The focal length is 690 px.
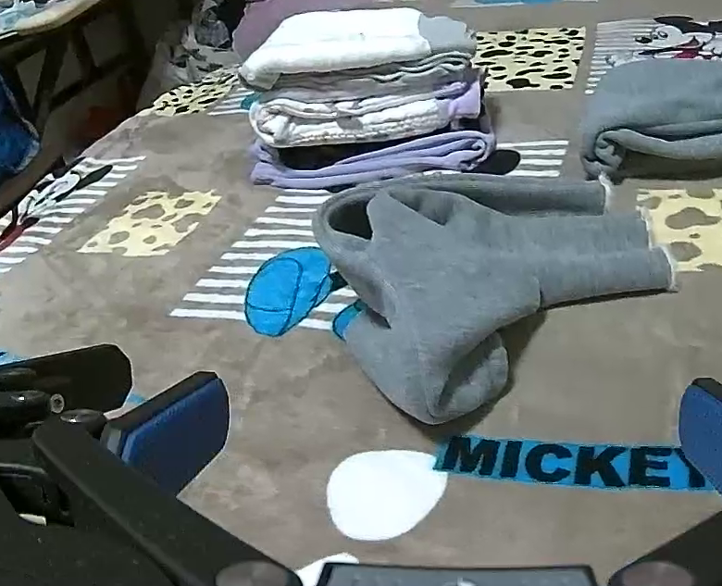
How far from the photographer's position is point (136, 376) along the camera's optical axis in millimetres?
531

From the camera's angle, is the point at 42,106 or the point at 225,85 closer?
the point at 225,85

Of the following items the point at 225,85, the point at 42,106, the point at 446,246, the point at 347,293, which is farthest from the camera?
the point at 42,106

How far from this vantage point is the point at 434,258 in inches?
16.85

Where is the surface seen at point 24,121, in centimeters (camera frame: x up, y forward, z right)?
(37.0, 143.3, -79.2)

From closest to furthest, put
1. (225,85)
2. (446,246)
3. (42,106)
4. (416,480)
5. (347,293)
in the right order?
(416,480) → (446,246) → (347,293) → (225,85) → (42,106)

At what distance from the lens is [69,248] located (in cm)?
76.0

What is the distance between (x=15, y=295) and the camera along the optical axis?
2.254 feet

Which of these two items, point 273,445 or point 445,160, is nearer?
point 273,445

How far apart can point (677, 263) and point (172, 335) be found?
41.3 centimetres

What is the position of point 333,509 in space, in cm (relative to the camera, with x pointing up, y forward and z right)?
(-12.7, 39.3, -1.8)

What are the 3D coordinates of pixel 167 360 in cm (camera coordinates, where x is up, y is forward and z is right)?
(-5.6, 53.9, -15.6)

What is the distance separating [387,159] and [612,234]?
0.285 metres

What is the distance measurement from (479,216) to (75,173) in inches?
27.50

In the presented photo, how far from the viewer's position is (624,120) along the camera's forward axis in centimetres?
57.1

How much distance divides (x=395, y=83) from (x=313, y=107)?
90 mm

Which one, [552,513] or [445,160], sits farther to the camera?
[445,160]

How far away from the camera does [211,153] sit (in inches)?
35.15

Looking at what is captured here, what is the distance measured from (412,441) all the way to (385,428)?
2.2 cm

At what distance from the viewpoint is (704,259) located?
0.487 meters

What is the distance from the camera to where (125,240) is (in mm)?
743

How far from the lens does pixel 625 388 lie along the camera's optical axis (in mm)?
409

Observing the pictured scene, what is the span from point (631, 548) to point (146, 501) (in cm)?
31.1
